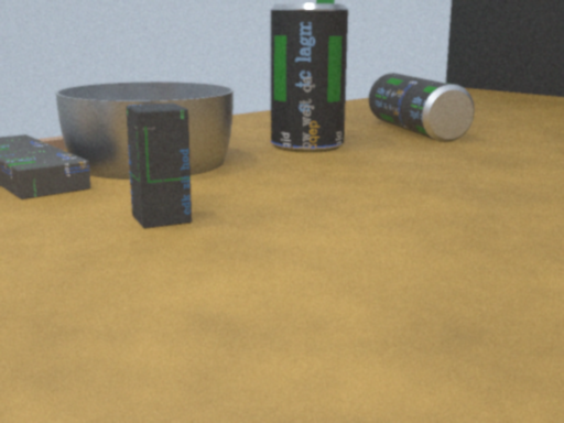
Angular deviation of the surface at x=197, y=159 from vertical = 14°
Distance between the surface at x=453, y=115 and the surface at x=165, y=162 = 34.1 cm
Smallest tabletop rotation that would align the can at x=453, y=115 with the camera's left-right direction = 74°
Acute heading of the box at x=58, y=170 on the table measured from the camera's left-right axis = 52°
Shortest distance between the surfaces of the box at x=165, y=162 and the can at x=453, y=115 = 29.5 cm
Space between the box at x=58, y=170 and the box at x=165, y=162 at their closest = 7.5 cm
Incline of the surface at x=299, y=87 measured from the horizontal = 90°
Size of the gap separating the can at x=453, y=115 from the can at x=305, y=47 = 7.2 cm
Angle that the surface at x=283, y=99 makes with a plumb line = 0°
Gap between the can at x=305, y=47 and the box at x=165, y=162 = 19.4 cm
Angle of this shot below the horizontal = 16°
